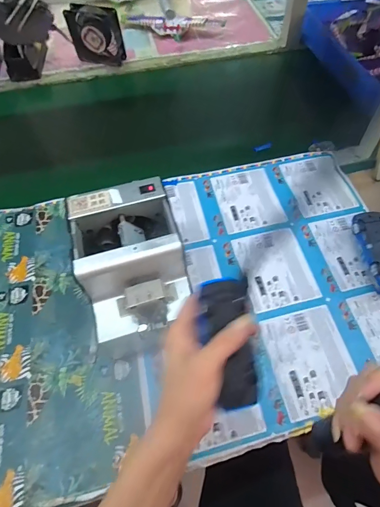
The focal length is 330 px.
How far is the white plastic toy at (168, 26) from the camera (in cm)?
92.2
